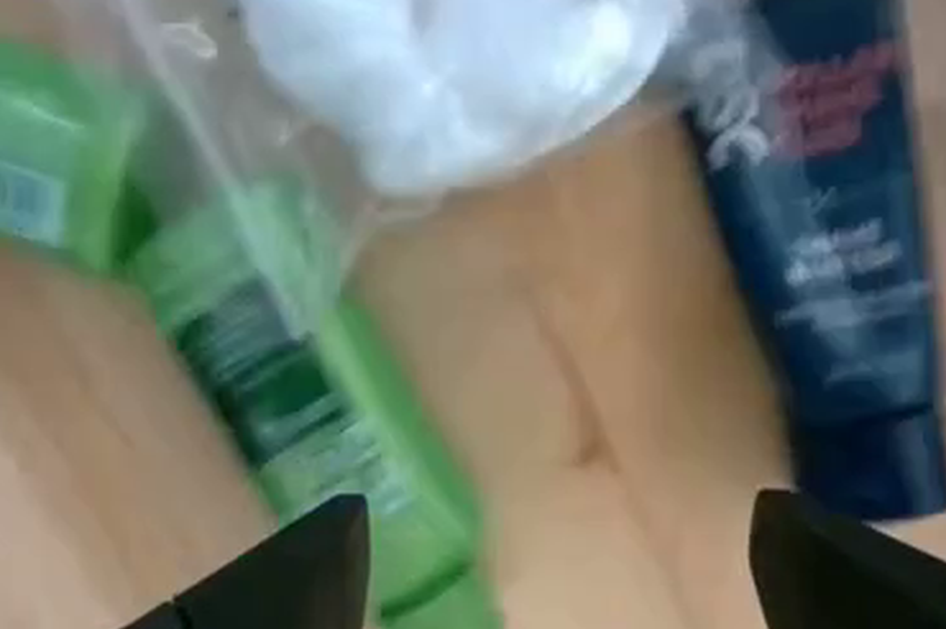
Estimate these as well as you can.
In this image, would the black tube at (839, 223) be right or left of the green bottle at (313, 428)?
right

The black tube at (839, 223) remains still. In the picture, must the green bottle at (313, 428) travel down or up to get to it?
up

